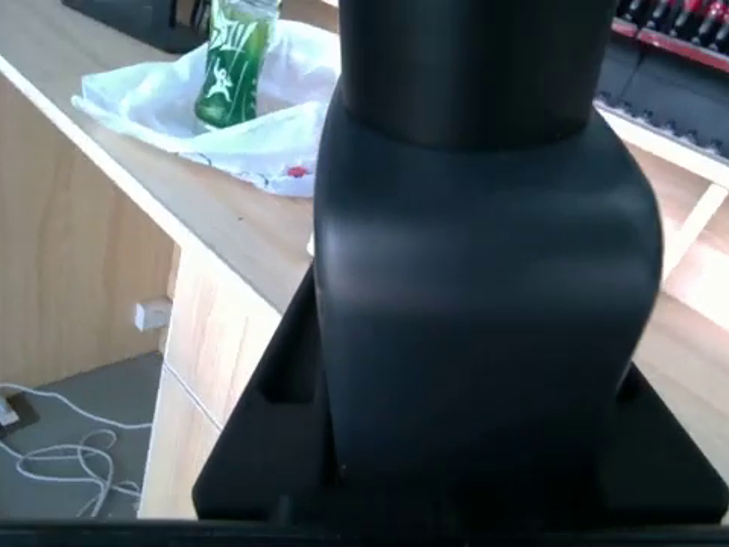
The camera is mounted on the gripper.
(1) which one closer to camera, the spot at (201, 313) or the spot at (91, 494)?
a. the spot at (91, 494)
b. the spot at (201, 313)
Solution: b.
(2) Find the depth of the spot at (225, 46).
a. 37 cm
b. 53 cm
c. 26 cm
Solution: b.
(3) What's the distance to the spot at (43, 213) from the camera position?
a. 170 cm
b. 113 cm
Solution: b.
(4) How much deeper does the spot at (88, 406) sit in the image than the spot at (702, 268)?
a. 81 cm
b. 57 cm
c. 27 cm
d. 39 cm
Solution: a.
(5) Can you tell how far the spot at (67, 348) is from the camera?
a. 70 cm
b. 513 cm
c. 264 cm
d. 136 cm
Solution: d.
(6) What is the distance between the spot at (43, 213) and the spot at (91, 494), measured point to point?
a. 127 cm
b. 66 cm
Solution: b.
(7) If I drew a straight line from the spot at (225, 46) to the spot at (702, 268), how long would it be?
a. 251 cm
b. 156 cm
c. 97 cm
d. 60 cm
Solution: d.
